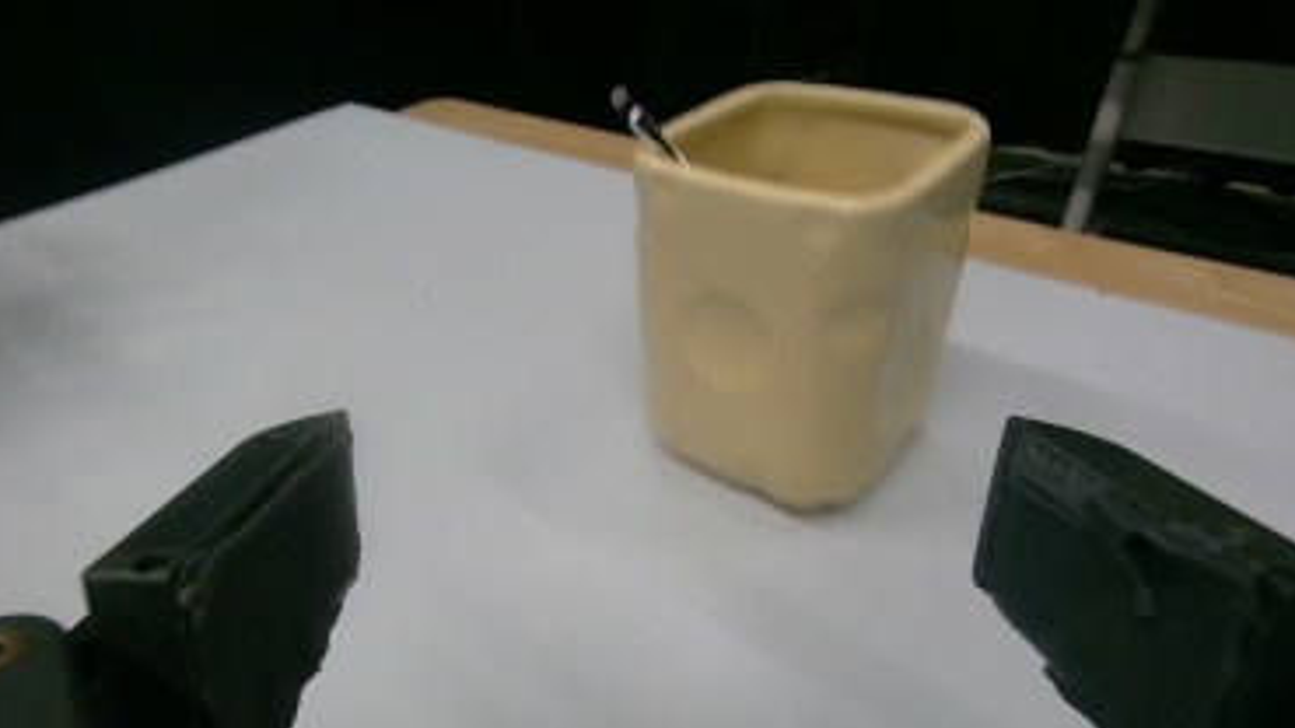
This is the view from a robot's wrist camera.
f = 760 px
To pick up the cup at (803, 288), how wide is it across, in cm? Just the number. 9.4
